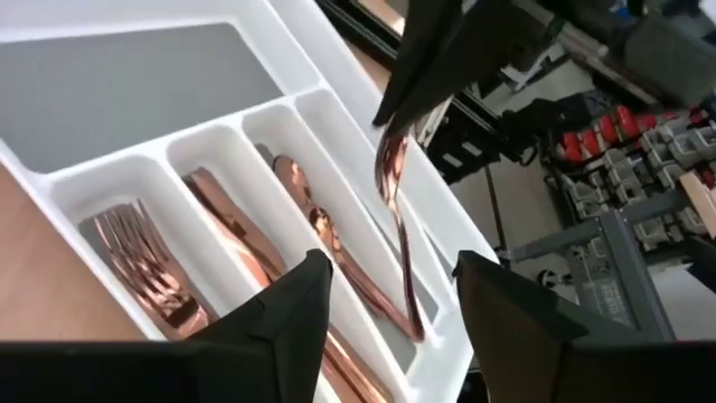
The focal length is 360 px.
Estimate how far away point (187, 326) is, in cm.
20.5
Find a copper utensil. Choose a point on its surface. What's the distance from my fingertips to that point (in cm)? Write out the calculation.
Where the fingertips would meet: at (394, 268), depth ≈ 11.0 cm
Copper utensil: at (289, 172), depth ≈ 28.5 cm
Ahead = object depth − fingertip depth = 28.5 − 11.0 = 17.5 cm
Right of the fingertips ≈ -6.7 cm
Down from the fingertips ≈ -4.4 cm
Straight-line distance = √(ahead² + right² + down²) = √(17.5² + (-6.7)² + (-4.4)²) = 19.2 cm
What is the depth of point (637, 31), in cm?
11.9
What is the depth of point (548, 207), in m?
2.983
